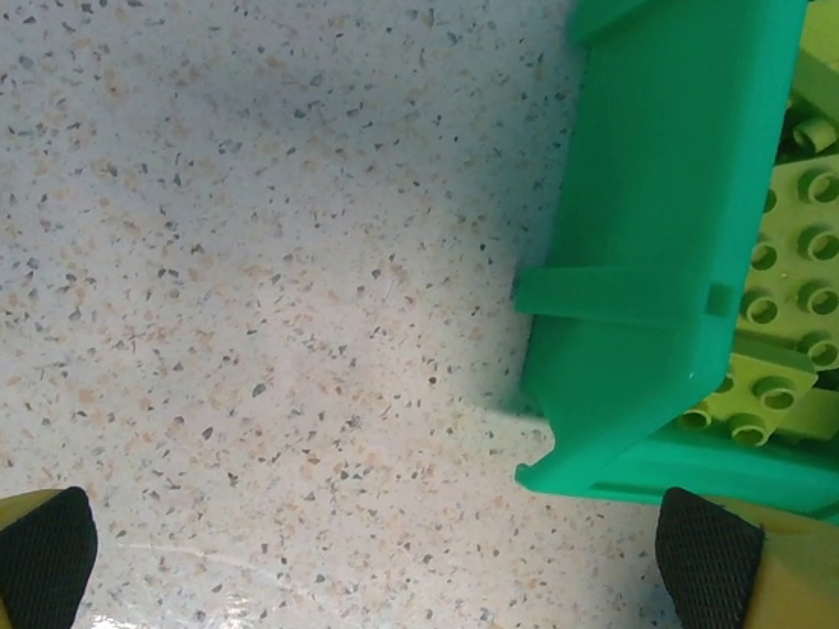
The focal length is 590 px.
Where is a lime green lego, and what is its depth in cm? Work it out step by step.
Position in the image: (791, 300)
Endpoints: (788, 345), (808, 161)
Span in the image = √((808 - 788)² + (345 - 161)²) = 185 px
Physical span ≈ 5.1 cm
Distance from the camera = focal length × physical span / span in the image = 590 × 5.1 / 185 = 16.3 cm
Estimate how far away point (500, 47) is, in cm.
19.1
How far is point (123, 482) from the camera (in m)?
0.164
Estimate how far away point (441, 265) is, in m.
0.187
